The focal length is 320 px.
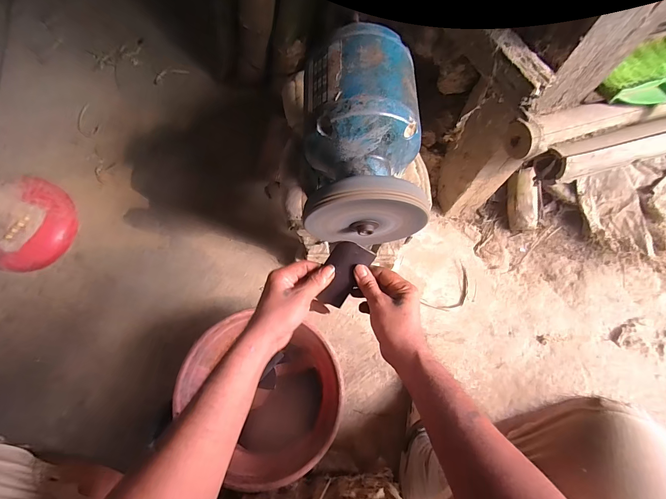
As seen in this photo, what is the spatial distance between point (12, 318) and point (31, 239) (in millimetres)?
189

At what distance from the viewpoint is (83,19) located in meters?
0.977

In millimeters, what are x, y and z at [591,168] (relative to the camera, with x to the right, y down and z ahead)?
(392, -123, 492)

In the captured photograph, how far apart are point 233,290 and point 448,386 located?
579 millimetres

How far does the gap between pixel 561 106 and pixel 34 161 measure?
1166 mm

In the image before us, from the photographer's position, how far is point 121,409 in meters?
0.692

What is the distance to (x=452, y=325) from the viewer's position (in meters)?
0.797

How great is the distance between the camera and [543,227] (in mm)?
885

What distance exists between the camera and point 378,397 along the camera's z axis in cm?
72.9

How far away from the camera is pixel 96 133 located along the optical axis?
34.29 inches

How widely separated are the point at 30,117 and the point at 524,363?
139.1 cm

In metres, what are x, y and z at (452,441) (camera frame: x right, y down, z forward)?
(0.113, 0.181, 0.305)

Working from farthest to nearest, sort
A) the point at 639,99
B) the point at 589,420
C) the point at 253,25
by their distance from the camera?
the point at 253,25 > the point at 639,99 > the point at 589,420

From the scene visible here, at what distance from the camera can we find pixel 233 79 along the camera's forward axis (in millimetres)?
845

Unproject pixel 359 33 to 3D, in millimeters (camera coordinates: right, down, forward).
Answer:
(31, -248, 372)

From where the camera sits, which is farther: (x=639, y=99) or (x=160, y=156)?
(x=160, y=156)

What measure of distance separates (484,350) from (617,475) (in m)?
0.538

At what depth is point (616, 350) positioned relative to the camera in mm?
799

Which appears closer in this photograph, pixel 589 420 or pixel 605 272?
pixel 589 420

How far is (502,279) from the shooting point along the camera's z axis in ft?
2.772

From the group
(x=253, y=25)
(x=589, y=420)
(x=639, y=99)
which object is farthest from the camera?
(x=253, y=25)

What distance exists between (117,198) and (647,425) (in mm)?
1033
